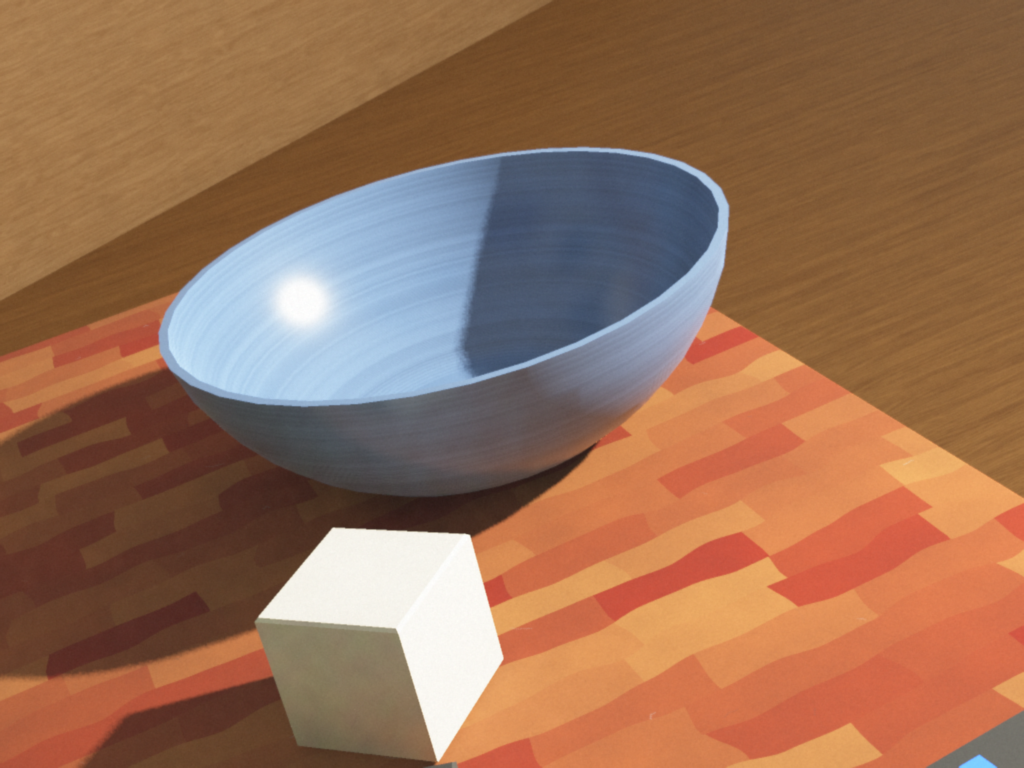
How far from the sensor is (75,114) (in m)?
3.59

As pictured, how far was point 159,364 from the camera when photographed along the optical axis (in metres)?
0.66

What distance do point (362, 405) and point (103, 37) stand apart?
3.35 m

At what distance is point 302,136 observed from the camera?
4.07m

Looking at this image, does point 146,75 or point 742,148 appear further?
point 146,75

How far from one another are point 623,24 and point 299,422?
3.98 m

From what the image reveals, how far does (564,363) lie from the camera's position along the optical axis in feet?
1.50

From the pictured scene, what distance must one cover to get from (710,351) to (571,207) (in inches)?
2.94

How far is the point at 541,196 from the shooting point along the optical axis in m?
0.60

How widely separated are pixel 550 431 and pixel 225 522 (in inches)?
4.93

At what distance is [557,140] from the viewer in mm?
3638

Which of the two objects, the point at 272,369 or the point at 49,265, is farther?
the point at 49,265

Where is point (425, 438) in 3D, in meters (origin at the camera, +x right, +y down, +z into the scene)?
(-0.024, 0.015, 0.462)

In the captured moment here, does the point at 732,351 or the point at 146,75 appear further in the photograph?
the point at 146,75

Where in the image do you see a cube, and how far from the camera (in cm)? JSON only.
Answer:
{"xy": [382, 642], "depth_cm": 39.5}

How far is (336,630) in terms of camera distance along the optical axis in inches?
15.73

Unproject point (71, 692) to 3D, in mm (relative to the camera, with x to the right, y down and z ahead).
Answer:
(-123, 86, 472)

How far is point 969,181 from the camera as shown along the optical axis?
9.724ft
